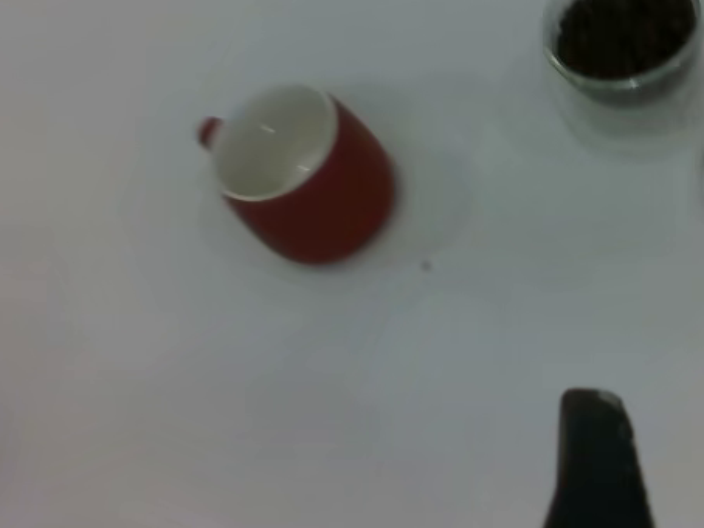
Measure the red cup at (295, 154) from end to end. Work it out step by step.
Real size ≈ 10.8 cm
Endpoints: (266, 91), (343, 257)
Apparent size = √((343 − 266)² + (257 − 91)²) = 183 px
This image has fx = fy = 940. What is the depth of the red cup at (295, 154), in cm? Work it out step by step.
Depth = focal length × real size ÷ apparent size = 940 × 10.8 ÷ 183 = 55.5 cm
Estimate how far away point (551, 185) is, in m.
0.56
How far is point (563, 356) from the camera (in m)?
0.50
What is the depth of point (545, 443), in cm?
48.5
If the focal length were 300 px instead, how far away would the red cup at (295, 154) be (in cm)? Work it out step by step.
Depth = focal length × real size ÷ apparent size = 300 × 10.8 ÷ 183 = 17.7 cm
